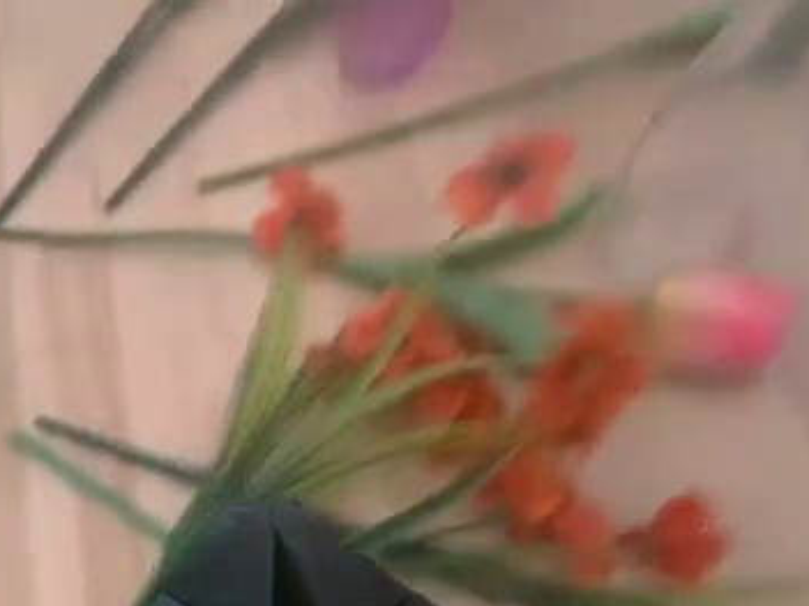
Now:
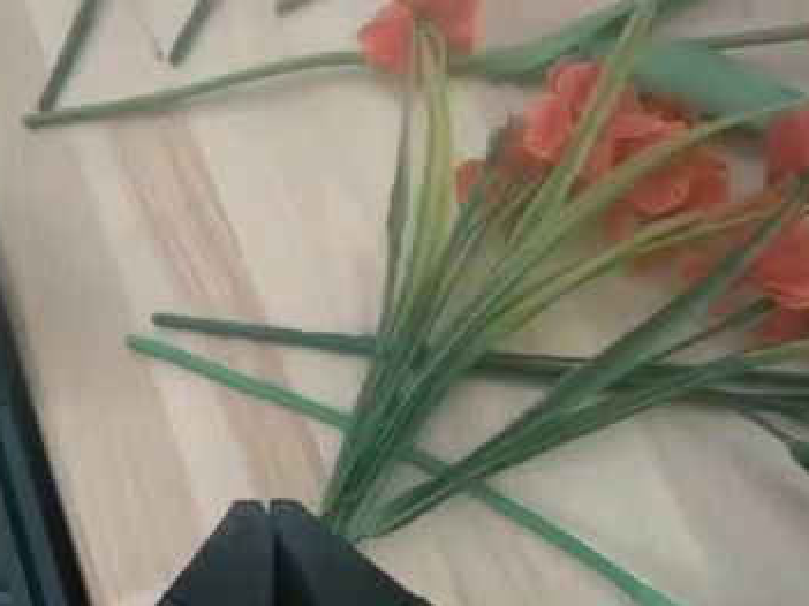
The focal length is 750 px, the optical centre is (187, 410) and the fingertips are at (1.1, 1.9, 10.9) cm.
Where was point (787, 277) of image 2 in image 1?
[522, 493]
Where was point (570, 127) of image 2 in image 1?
[382, 336]
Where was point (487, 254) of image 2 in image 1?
[308, 421]
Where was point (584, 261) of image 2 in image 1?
[376, 444]
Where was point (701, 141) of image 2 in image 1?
[481, 368]
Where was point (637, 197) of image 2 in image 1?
[421, 401]
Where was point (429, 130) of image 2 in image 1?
[282, 312]
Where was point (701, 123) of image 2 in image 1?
[482, 354]
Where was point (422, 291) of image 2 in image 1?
[253, 439]
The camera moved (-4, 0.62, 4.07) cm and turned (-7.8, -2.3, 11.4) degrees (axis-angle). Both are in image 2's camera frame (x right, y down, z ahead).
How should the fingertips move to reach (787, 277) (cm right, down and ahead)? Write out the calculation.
Same point in image 1: (522, 493)
Lens distortion: small
With the camera's turn undone = (522, 493) rotated by (7.8, 2.3, -11.4) degrees = (559, 320)
Shift in x = 559 - 787 = -228 px
Pixels from centre = 559 - 187 = 372 px
Depth = (focal length * move right - pixels from centre * move ahead) / shift = (750 * (-4) - 372 * 4.07) / (-228) = (-3000 - 1514.04) / (-228) = -4514.04 / (-228) = 19.8 cm
Right of the camera ≈ 16.0 cm
Down from the camera ≈ -3.5 cm
Offset = (right, down, depth) - fingertips = (16.0, -3.5, 19.8) - (1.1, 1.9, 10.9) = (14.9, -5.4, 8.9) cm
If I closed now, would that point be between the fingertips? no
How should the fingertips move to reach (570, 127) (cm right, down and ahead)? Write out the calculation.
Same point in image 1: (382, 336)
Lens distortion: small
With the camera's turn undone = (382, 336) rotated by (7.8, 2.3, -11.4) degrees = (390, 188)
Shift in x = 390 - 570 = -180 px
Pixels from centre = 390 - 187 = 203 px
Depth = (focal length * move right - pixels from centre * move ahead) / shift = (750 * (-4) - 203 * 4.07) / (-180) = (-3000 - 826.21) / (-180) = -3826.21 / (-180) = 21.3 cm
Right of the camera = (x - centre x) * depth / focal length = (570 - 187) * 21.3 / 750 = 10.9 cm
Down from the camera = (y - centre y) * depth / focal length = (127 - 410) * 21.3 / 750 = -8.0 cm
Offset = (right, down, depth) - fingertips = (10.9, -8.0, 21.3) - (1.1, 1.9, 10.9) = (9.8, -9.9, 10.4) cm
If I closed now, would that point be between the fingertips? no
